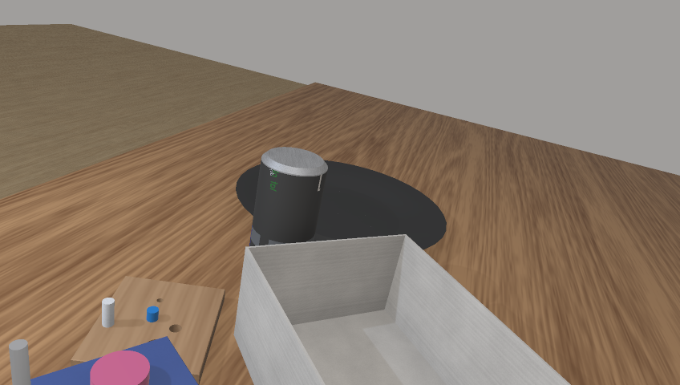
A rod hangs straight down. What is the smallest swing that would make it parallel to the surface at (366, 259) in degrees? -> 0
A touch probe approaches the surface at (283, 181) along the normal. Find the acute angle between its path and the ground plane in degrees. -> 0
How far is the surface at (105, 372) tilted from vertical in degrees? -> 90
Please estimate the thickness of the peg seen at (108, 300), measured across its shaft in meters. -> 0.008
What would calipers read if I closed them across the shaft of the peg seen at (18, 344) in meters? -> 0.007
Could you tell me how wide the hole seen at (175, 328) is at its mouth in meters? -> 0.009
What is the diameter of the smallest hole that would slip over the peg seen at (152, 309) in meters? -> 0.008
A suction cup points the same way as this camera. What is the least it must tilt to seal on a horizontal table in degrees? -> 67
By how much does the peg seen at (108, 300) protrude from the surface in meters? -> 0.020
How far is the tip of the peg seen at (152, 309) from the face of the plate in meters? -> 0.008
